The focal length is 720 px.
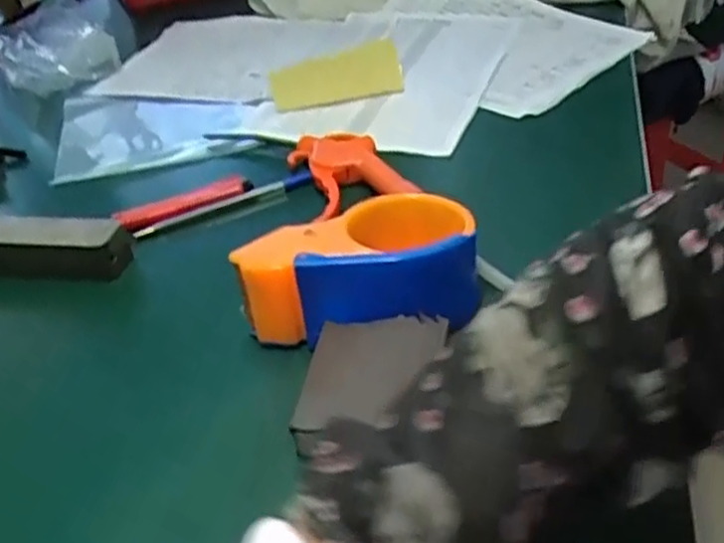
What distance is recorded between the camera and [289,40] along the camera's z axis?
3.135ft

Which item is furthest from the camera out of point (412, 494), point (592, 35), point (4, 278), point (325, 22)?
point (325, 22)

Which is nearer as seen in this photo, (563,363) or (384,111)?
(563,363)

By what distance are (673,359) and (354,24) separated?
0.736m

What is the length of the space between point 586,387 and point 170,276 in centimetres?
35.6

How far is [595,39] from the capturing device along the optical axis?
76.5 centimetres

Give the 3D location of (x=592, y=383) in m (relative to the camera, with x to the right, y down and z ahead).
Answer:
(0.071, 0.035, 0.223)

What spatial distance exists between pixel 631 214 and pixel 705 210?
0.085 feet

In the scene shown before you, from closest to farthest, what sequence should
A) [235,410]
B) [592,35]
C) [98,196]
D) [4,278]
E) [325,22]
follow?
1. [235,410]
2. [4,278]
3. [98,196]
4. [592,35]
5. [325,22]

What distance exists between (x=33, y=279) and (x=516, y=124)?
41.6 centimetres

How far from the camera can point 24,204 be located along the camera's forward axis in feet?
2.200

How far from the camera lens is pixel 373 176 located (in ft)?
1.799

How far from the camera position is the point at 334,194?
52.2 cm

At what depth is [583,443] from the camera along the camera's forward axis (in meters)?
0.224

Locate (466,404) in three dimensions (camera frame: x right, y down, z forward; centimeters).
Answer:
(3.4, 4.4, 23.6)

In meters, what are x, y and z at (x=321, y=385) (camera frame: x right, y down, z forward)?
(-0.021, 0.058, 0.368)

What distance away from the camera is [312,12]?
890mm

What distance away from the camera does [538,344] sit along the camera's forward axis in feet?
0.772

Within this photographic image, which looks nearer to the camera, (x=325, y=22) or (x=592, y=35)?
(x=592, y=35)

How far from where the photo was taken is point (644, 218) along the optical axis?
0.244 m

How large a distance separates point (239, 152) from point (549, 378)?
476mm

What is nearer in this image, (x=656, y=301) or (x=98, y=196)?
(x=656, y=301)

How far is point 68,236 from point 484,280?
28.5 cm
